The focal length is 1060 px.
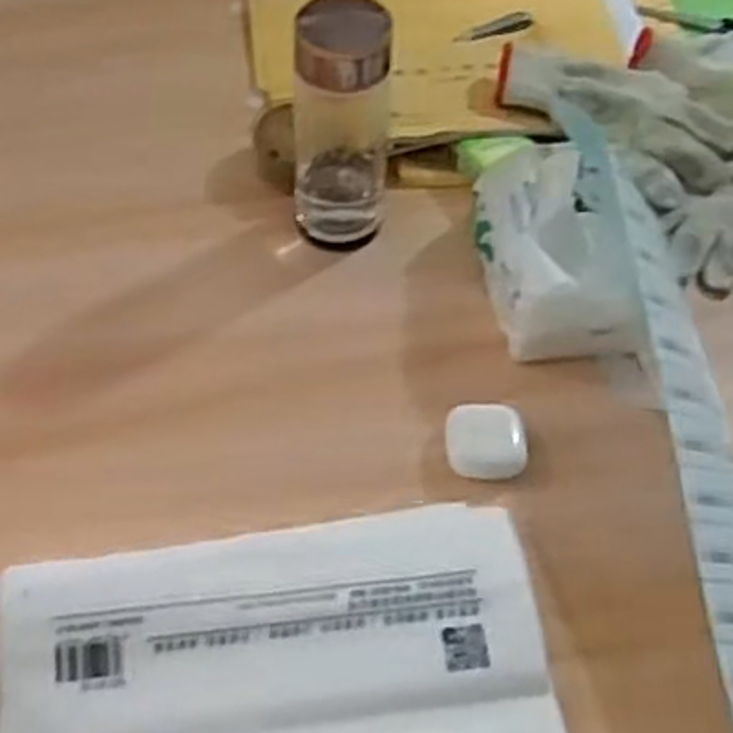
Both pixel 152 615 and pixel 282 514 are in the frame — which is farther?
pixel 282 514

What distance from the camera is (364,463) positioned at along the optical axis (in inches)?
27.44

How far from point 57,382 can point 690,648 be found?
1.426 feet

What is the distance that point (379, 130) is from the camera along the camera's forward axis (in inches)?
28.50

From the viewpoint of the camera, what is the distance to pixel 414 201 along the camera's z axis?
81.7 cm

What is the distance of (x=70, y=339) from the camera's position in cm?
75.5

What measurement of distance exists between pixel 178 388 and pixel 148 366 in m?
0.029

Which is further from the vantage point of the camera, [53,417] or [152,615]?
[53,417]

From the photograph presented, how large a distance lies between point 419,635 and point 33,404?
0.310 meters

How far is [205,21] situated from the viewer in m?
0.929

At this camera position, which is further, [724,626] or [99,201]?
[99,201]

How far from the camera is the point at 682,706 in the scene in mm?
611

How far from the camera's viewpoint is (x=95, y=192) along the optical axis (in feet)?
2.690

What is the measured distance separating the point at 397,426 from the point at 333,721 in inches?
7.81

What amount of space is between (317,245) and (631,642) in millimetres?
342

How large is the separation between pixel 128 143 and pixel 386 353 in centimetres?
29.3

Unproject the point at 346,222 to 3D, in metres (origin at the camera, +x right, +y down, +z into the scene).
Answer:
(-0.015, -0.107, 0.778)

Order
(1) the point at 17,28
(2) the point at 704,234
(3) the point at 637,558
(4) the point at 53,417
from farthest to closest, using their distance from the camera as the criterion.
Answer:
(1) the point at 17,28 > (2) the point at 704,234 > (4) the point at 53,417 > (3) the point at 637,558

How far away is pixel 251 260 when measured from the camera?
2.576 ft

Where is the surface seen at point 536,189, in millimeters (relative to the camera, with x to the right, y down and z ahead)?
(115, -121, 725)

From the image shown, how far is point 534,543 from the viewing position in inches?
25.95

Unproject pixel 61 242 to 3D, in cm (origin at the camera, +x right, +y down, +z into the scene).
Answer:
(-23.6, -9.5, 79.5)

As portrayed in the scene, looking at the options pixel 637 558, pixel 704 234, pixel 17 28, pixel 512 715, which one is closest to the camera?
pixel 512 715
